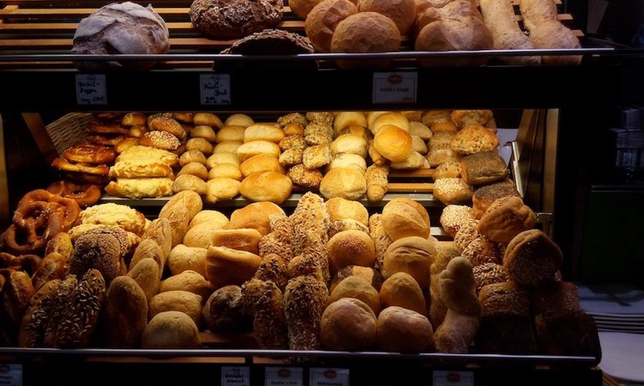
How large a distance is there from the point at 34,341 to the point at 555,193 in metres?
1.64

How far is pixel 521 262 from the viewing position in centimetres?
155

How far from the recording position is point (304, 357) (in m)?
1.40

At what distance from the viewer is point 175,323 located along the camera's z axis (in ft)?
4.90

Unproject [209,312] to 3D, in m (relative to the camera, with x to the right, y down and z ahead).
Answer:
(-0.31, 0.33, 1.59)

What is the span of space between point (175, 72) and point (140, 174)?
0.88 m

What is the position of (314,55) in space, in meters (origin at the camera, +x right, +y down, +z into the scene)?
(-0.02, -0.32, 1.35)

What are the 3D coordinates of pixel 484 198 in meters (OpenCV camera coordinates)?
(0.56, 0.02, 1.99)

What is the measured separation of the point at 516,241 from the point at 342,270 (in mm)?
506

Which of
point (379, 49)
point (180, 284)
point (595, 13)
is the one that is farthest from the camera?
point (595, 13)

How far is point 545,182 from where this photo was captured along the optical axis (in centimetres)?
201

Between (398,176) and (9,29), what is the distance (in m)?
1.47

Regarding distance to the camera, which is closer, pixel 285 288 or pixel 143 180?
pixel 285 288

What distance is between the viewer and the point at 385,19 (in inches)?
58.2

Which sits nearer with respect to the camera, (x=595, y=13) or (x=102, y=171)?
(x=102, y=171)

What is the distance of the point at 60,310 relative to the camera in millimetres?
1501

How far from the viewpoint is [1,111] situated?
140 centimetres

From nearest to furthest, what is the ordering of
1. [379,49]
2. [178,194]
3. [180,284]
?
[379,49], [180,284], [178,194]

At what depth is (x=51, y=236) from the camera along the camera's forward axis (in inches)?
76.0

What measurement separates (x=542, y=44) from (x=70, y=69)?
1.38 m

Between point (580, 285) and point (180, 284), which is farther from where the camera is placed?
point (580, 285)

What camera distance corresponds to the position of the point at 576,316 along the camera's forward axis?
147 centimetres

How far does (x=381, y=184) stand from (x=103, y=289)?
104cm
